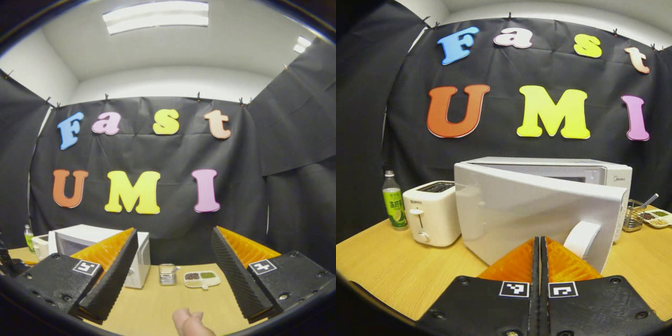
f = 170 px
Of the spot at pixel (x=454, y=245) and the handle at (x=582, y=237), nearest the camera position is the handle at (x=582, y=237).
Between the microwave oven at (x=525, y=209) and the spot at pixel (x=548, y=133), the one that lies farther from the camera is the spot at pixel (x=548, y=133).
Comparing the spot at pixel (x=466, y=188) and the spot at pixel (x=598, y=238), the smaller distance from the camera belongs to the spot at pixel (x=598, y=238).
